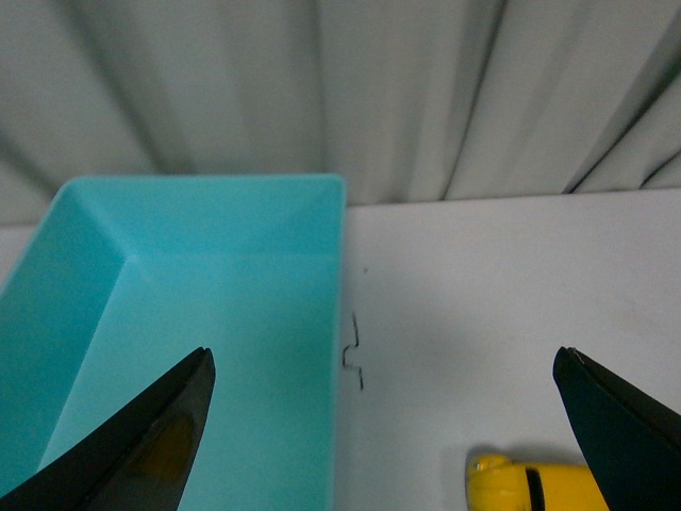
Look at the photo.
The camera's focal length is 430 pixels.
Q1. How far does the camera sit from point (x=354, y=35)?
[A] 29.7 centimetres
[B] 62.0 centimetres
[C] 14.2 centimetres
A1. [A]

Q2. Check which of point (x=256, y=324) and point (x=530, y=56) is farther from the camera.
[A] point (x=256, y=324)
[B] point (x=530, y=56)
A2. [A]

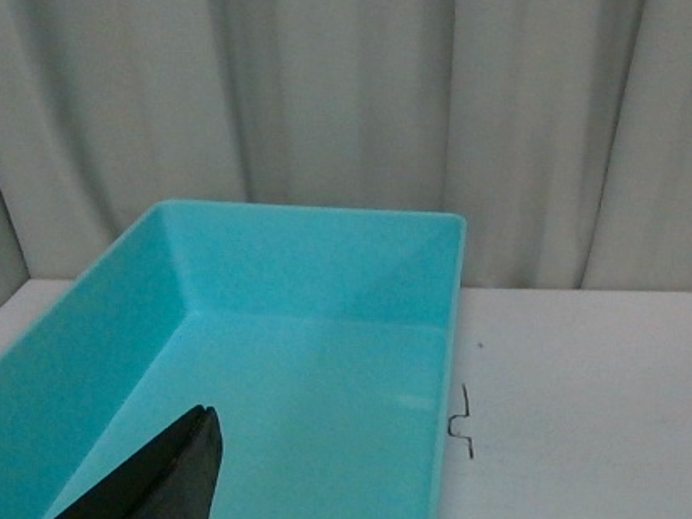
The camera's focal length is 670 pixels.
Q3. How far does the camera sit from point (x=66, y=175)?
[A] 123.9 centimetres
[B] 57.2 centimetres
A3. [B]

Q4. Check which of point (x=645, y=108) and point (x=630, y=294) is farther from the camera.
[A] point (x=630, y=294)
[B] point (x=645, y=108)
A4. [A]

